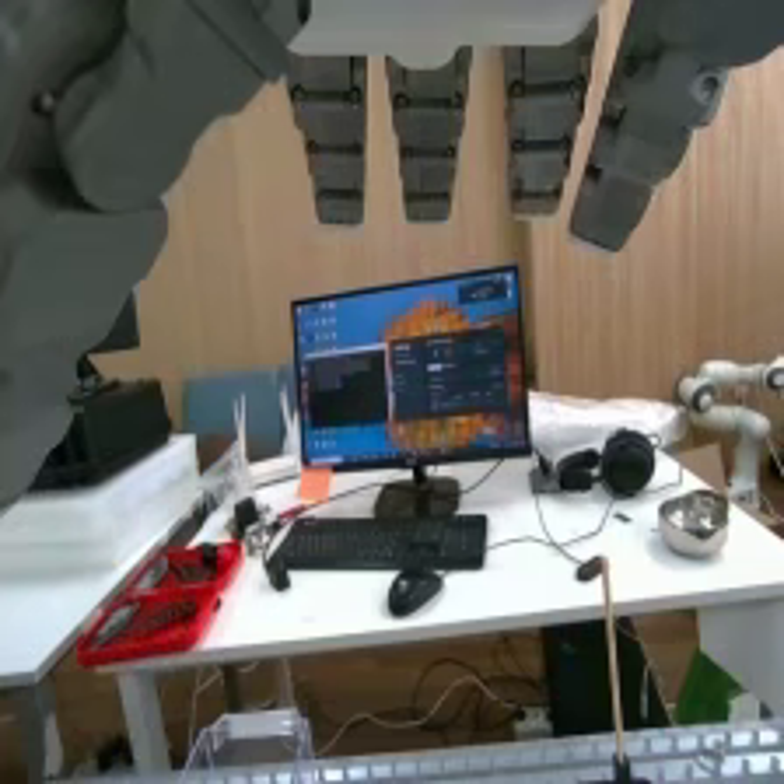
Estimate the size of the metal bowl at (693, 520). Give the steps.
Actual span: about 11.4 cm
Opposite edges: (693, 491), (693, 558)
Span in pixels = 558 - 491 = 67 px
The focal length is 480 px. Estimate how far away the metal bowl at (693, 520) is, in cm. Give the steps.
Depth = focal length * actual span / span in pixels = 480 * 11.4 / 67 = 81.7 cm
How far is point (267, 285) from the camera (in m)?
2.866
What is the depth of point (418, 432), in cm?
113.5
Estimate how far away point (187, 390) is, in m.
2.851
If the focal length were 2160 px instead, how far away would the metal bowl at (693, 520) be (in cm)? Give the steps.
Depth = focal length * actual span / span in pixels = 2160 * 11.4 / 67 = 367.5 cm
